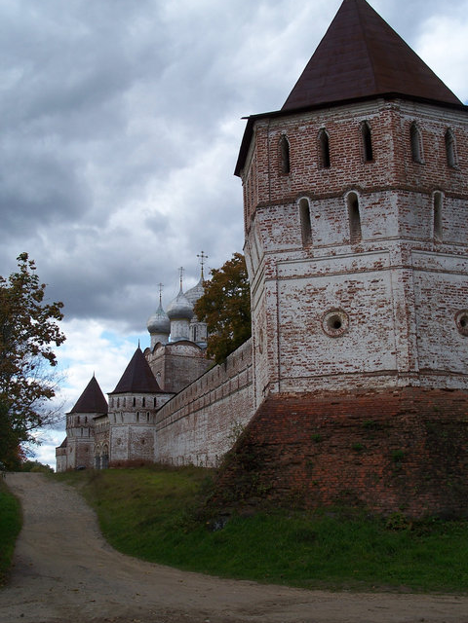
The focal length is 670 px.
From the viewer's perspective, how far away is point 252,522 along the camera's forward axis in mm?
11031

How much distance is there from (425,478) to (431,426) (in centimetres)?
101

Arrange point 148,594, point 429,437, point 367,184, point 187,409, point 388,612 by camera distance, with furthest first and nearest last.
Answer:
point 187,409
point 367,184
point 429,437
point 148,594
point 388,612

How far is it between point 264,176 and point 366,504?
7.08 metres

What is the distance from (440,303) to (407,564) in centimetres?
533

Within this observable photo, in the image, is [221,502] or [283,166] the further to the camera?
[283,166]

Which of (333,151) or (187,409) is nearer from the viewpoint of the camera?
(333,151)

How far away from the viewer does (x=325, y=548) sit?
10.1 m

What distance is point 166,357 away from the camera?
177 ft

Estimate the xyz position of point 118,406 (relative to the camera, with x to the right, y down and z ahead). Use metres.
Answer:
(-7.83, 6.45, 45.84)

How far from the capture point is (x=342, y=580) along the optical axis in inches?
359

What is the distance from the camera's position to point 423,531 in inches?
401

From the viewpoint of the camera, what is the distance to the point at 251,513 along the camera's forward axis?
11.2 m

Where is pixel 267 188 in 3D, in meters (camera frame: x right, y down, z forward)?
(0.71, -2.61, 14.23)

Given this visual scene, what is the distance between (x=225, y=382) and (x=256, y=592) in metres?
18.3

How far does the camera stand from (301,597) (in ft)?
27.4

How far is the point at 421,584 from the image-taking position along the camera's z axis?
28.4ft

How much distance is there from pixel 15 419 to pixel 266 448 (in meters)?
4.91

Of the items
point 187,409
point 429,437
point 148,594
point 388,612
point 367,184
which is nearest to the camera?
point 388,612

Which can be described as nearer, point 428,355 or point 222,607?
point 222,607

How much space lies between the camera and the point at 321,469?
11519mm

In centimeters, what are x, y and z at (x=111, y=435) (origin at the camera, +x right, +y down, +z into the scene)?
(-821, 834, 4540)

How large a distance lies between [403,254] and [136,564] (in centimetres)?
752
